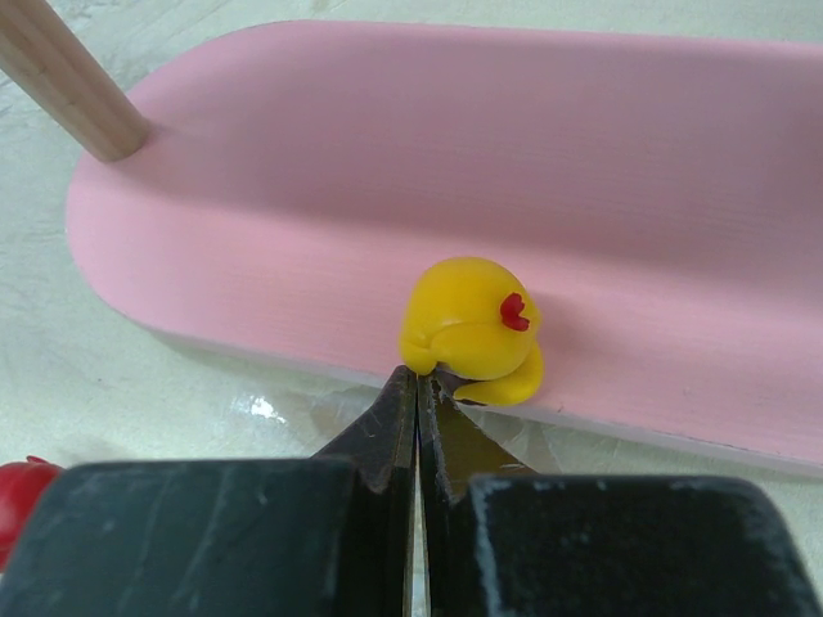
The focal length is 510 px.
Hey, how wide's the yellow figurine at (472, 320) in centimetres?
3.4cm
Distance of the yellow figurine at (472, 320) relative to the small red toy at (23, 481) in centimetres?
15.1cm
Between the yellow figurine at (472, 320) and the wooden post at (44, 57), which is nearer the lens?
The yellow figurine
